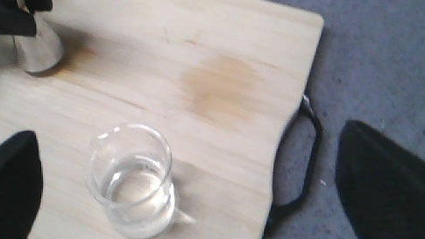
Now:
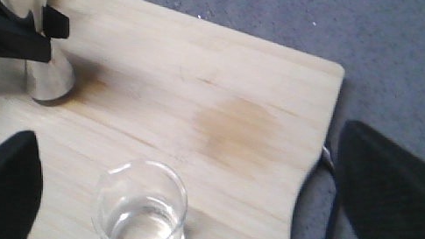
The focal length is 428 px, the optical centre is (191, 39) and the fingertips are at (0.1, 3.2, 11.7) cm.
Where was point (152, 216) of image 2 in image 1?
[143, 171]
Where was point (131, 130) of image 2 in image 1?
[120, 95]
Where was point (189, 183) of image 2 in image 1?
[178, 139]
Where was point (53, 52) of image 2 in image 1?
[38, 26]
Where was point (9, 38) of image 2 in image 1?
out of view
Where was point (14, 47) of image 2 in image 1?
out of view
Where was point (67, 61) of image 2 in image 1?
[54, 33]
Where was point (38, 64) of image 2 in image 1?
[26, 38]
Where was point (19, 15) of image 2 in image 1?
out of view
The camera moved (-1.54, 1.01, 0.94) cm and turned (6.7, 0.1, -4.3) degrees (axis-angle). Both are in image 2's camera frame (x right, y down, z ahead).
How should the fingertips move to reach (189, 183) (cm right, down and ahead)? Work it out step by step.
Same point in image 1: (178, 139)
Lens distortion: small
Corrected for the turn = (178, 139) rotated by (-6.7, -0.1, 4.3) degrees = (167, 192)
Shift in x = 167 - 189 = -22 px
Pixels from centre = 167 - 191 = -24 px
Depth = (focal length × move right - pixels from centre × move ahead) / shift = (428 × (-1.54) - (-24) × 0.94) / (-22) = (-659.12 - (-22.56)) / (-22) = -636.56 / (-22) = 28.9 cm
Right of the camera = (x - centre x) × depth / focal length = (189 - 191) × 28.9 / 428 = -0.1 cm
Down from the camera = (y - centre y) × depth / focal length = (183 - 39) × 28.9 / 428 = 9.7 cm
From the fingertips = (right, down, depth) - fingertips = (-0.1, 9.7, 28.9) - (0.1, 3.2, 11.7) = (-0.2, 6.5, 17.2) cm
Is that point where the fingertips would close? no
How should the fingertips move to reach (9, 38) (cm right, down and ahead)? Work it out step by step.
Same point in image 1: out of view, so can't triangulate
Depth by eye ≈ 29.4 cm
Right of the camera = (x - centre x) × depth / focal length = (9 - 191) × 29.4 / 428 = -12.5 cm
Down from the camera = (y - centre y) × depth / focal length = (38 - 39) × 29.4 / 428 = -0.1 cm
From the fingertips = (right, down, depth) - fingertips = (-12.5, -0.1, 29.4) - (0.1, 3.2, 11.7) = (-12.6, -3.3, 17.7) cm
Is that point where the fingertips would close? no
